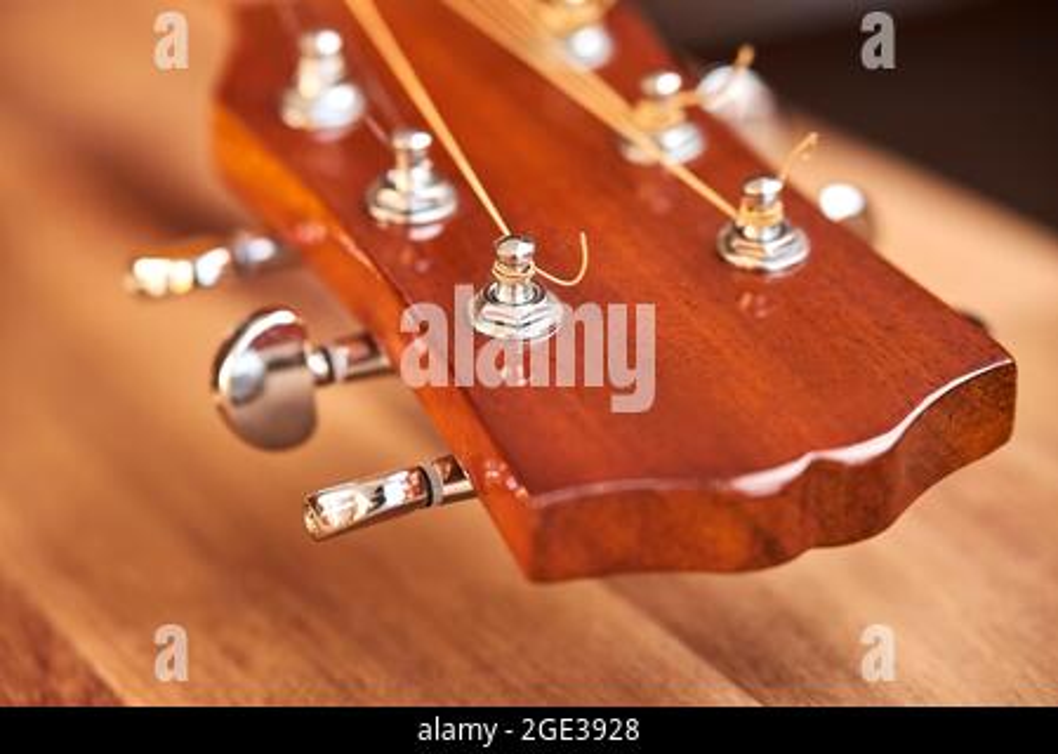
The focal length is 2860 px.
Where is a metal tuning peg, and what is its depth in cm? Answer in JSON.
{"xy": [283, 375], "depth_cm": 42.8}
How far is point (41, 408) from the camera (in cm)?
51.8
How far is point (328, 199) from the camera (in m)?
0.445
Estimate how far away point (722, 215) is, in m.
0.435
